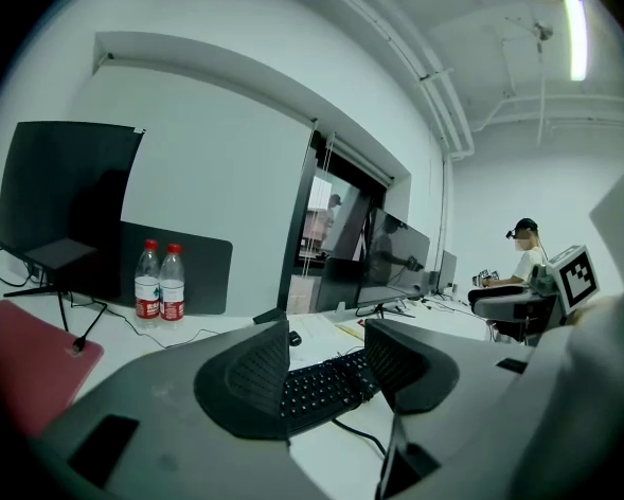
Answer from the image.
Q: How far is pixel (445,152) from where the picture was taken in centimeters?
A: ~164.3 centimetres.
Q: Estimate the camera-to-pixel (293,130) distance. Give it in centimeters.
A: ~70.2 centimetres.
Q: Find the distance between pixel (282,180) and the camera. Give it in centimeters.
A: ~71.9 centimetres.
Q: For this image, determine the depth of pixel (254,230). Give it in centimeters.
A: ~68.9 centimetres.
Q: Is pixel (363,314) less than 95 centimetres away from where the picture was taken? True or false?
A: True.
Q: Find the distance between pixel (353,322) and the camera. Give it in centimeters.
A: ~61.8 centimetres.
